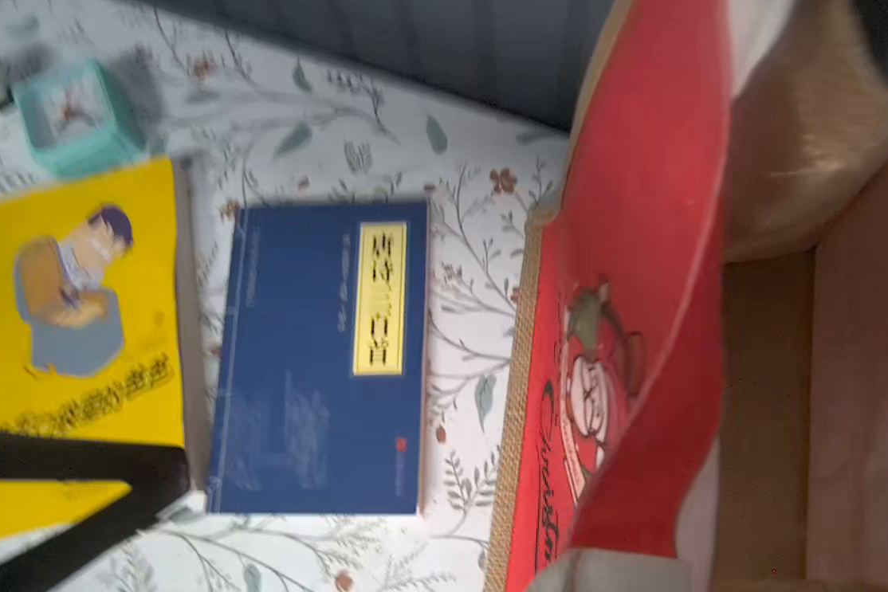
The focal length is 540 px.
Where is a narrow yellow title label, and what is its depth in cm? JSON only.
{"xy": [380, 257], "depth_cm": 34.2}
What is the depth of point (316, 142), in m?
0.374
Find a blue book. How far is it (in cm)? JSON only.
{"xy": [321, 366], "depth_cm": 32.8}
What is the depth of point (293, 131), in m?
0.376
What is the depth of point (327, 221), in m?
0.349
